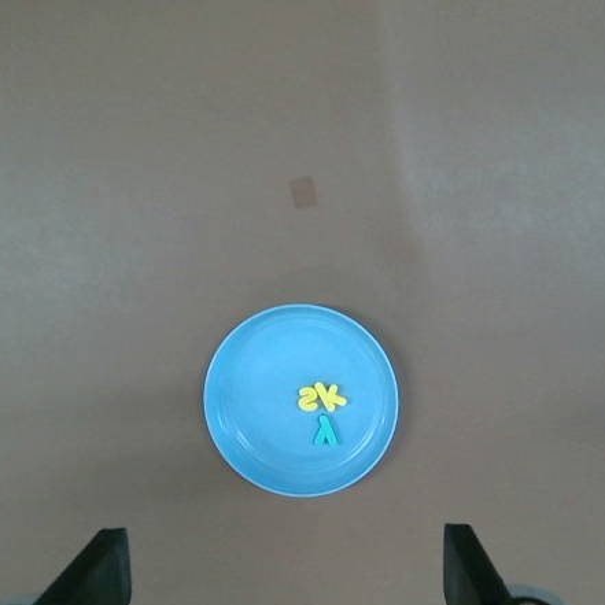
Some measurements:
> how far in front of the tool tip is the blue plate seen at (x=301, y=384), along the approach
389 millimeters
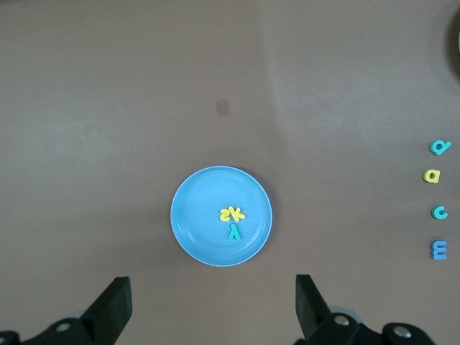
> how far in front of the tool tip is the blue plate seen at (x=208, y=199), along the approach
392 millimeters
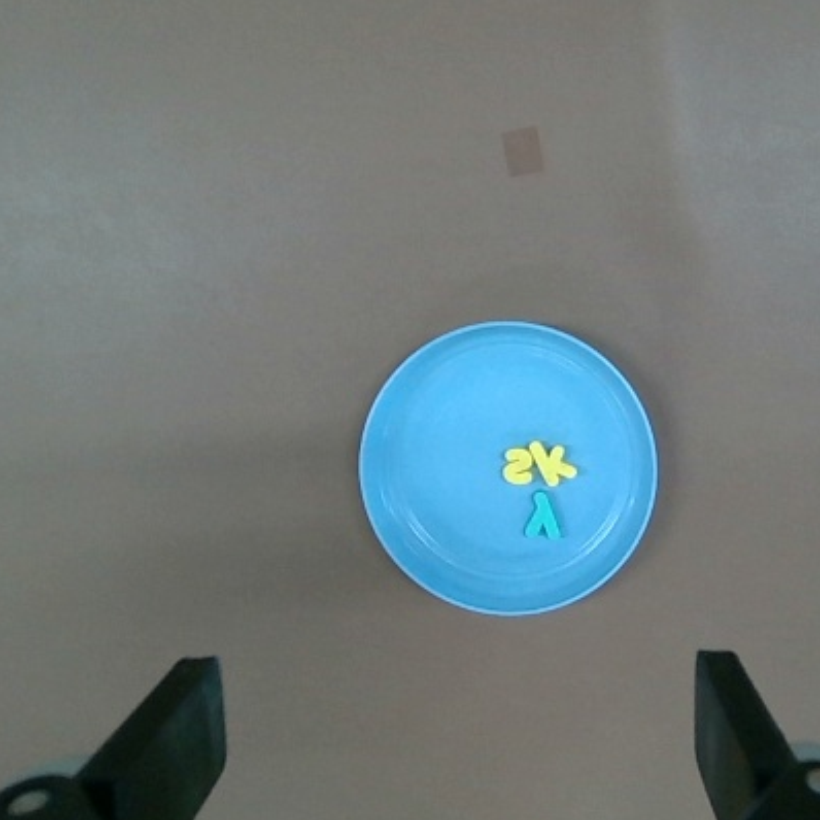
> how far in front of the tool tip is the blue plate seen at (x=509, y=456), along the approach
378 millimeters
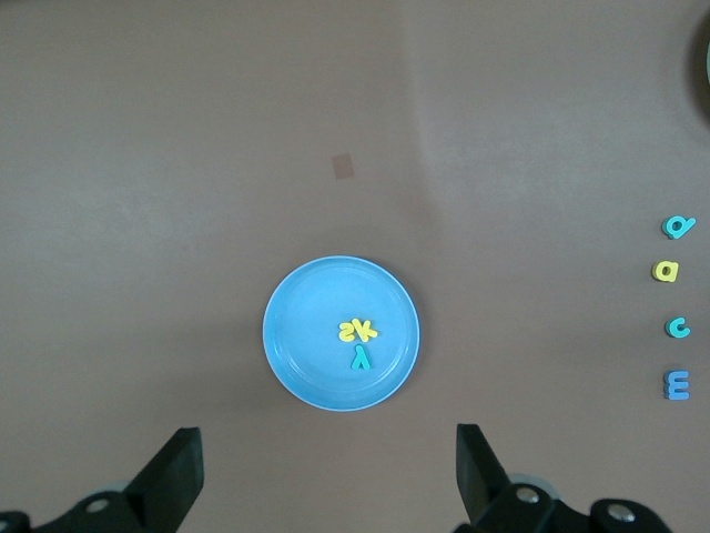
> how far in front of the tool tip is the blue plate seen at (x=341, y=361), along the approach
389 millimeters
